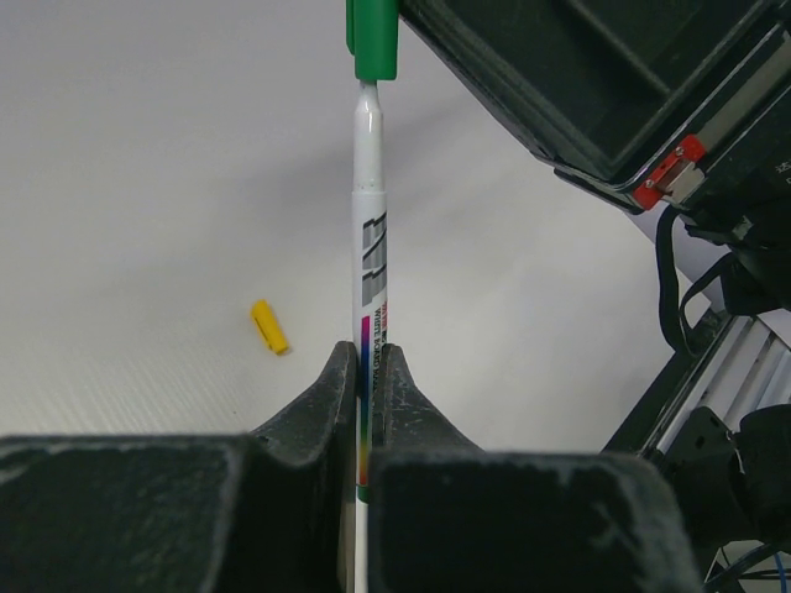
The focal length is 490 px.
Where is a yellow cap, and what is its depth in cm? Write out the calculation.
Pixel: (265, 320)
Edges: (256, 302), (281, 353)
Span in pixels = sqrt((281 - 256)**2 + (353 - 302)**2) = 57 px
Actual span ~ 4.2 cm
Distance from the camera = focal length * actual span / span in pixels = 490 * 4.2 / 57 = 36.1 cm
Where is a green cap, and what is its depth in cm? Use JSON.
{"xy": [372, 19], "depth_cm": 11.9}
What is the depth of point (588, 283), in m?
0.51
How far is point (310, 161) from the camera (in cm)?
44.8
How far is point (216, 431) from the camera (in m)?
0.31
